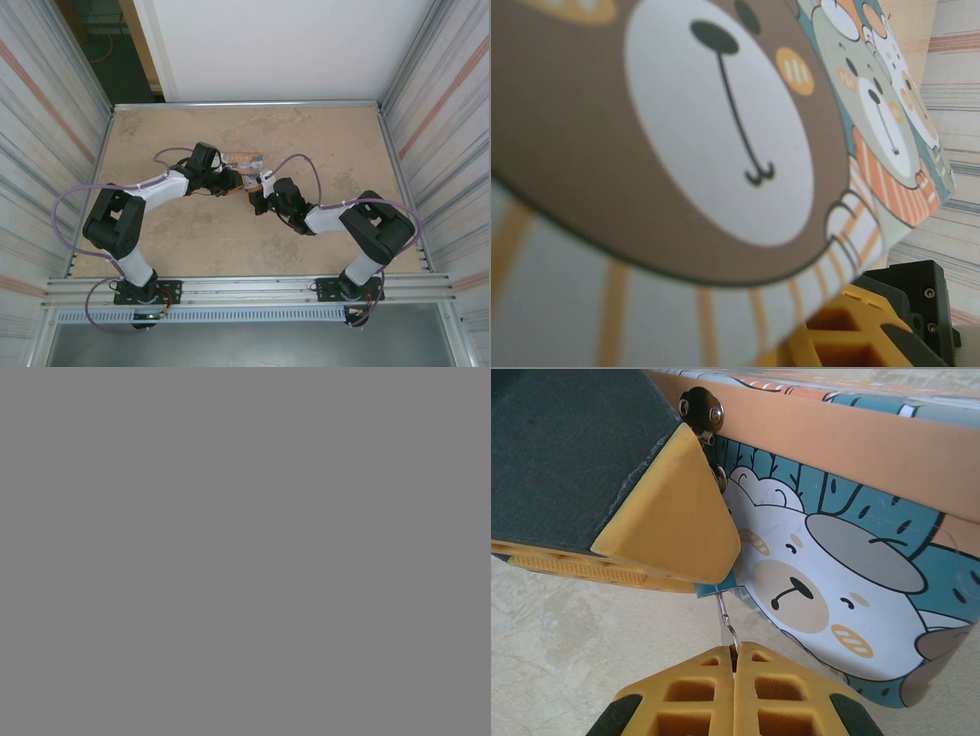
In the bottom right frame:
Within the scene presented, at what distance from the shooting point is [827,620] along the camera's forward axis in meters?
0.085

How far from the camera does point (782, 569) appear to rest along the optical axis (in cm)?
9.2

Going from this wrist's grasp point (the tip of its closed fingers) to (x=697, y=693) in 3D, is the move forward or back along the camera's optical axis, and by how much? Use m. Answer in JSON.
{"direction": "back", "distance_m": 0.020}

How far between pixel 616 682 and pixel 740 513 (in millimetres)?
143

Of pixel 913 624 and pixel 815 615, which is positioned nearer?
pixel 913 624

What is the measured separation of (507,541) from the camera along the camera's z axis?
0.202 feet

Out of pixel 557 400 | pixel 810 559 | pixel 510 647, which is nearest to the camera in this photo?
pixel 557 400

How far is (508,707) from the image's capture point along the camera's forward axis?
195mm

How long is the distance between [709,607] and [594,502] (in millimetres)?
136

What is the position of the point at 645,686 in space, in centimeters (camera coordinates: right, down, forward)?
(-2.0, 3.1, 6.7)

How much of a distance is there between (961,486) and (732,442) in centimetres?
6.0

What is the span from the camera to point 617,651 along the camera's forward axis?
0.194m

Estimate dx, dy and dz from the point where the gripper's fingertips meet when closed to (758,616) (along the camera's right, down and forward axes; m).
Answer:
(0.014, 0.005, 0.083)

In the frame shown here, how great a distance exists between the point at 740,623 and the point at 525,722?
14.8cm

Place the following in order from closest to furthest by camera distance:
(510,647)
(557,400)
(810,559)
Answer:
(557,400) < (810,559) < (510,647)

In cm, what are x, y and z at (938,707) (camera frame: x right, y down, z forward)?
(8.8, 6.7, 12.8)

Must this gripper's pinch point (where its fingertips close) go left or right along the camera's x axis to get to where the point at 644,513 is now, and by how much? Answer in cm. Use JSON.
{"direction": "left", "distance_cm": 2.1}

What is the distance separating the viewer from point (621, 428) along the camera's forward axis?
0.067 meters

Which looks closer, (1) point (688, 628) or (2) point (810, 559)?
(2) point (810, 559)

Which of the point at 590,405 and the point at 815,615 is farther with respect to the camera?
the point at 815,615

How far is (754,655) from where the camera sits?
0.274 feet

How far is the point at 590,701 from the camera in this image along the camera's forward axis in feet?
0.588

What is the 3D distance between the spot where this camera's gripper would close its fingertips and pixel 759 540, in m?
0.038

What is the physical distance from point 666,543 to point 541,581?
0.788ft

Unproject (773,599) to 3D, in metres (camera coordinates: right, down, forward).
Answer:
(0.013, 0.016, 0.099)

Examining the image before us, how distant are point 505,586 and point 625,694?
0.277m

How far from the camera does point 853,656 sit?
83mm
